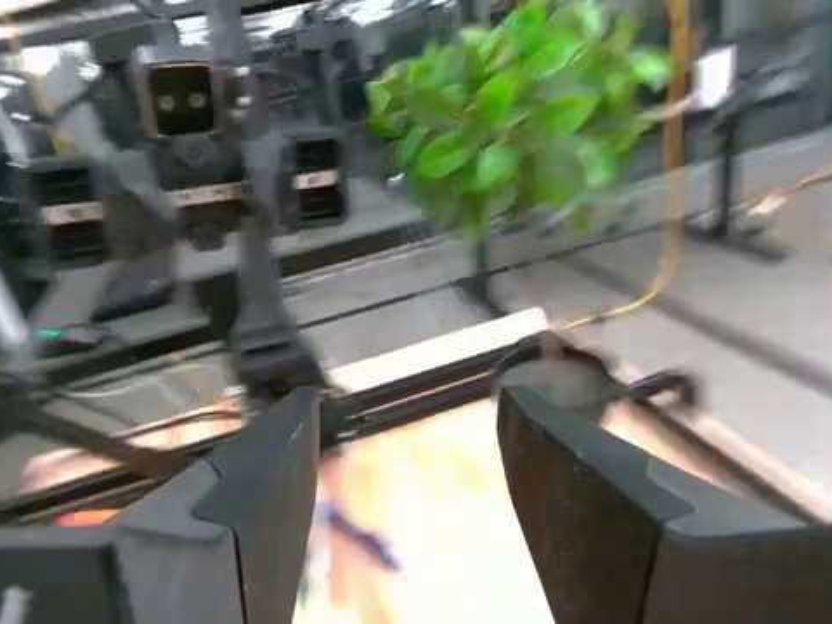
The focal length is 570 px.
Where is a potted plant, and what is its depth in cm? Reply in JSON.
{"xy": [512, 120], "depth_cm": 37.6}
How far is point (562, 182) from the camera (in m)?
0.392
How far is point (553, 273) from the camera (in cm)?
321.7
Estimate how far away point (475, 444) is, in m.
0.640
